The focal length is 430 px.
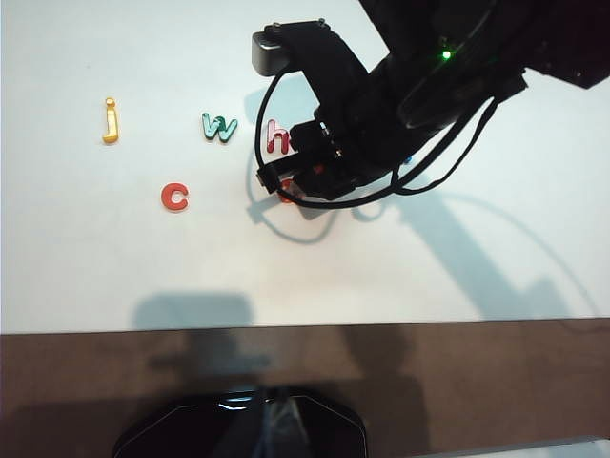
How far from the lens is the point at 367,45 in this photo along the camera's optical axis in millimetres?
455

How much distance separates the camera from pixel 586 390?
1073 millimetres

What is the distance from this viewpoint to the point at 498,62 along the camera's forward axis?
18.0cm

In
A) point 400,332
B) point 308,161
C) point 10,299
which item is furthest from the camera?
point 400,332

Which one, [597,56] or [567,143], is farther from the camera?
[567,143]

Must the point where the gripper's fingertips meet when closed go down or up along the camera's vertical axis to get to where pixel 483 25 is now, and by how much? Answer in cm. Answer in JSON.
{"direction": "up", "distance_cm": 11.9}

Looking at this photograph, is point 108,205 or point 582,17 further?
point 108,205

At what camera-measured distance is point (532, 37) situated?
6.36 inches

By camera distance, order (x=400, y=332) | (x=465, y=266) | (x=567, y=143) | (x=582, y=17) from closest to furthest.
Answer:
1. (x=582, y=17)
2. (x=465, y=266)
3. (x=567, y=143)
4. (x=400, y=332)

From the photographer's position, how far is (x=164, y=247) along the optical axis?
0.37m

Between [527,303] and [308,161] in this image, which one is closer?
[308,161]

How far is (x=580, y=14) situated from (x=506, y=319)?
0.32 meters

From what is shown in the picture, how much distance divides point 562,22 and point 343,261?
27.1 cm

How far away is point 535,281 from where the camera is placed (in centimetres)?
42.1

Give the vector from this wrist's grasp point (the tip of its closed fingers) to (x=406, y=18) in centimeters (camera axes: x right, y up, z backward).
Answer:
(5.6, 14.5, -12.5)

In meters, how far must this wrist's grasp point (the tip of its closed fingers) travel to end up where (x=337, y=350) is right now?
0.93

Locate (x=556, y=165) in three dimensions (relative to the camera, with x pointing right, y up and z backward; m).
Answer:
(0.255, 0.068, -0.457)

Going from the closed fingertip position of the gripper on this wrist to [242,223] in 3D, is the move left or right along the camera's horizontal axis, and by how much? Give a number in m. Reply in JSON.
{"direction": "left", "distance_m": 0.054}

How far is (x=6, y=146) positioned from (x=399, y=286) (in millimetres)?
366

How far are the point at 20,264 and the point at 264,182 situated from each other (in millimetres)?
230

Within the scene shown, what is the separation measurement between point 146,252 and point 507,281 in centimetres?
33.3

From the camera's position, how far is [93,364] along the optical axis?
34.66 inches

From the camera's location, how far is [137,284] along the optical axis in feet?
1.19

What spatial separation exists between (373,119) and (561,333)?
1.05 m

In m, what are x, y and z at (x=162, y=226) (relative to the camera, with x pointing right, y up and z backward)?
(-0.131, 0.003, -0.377)

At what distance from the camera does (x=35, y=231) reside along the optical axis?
36.0cm

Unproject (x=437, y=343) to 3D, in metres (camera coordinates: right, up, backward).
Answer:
(0.295, -0.270, -1.032)
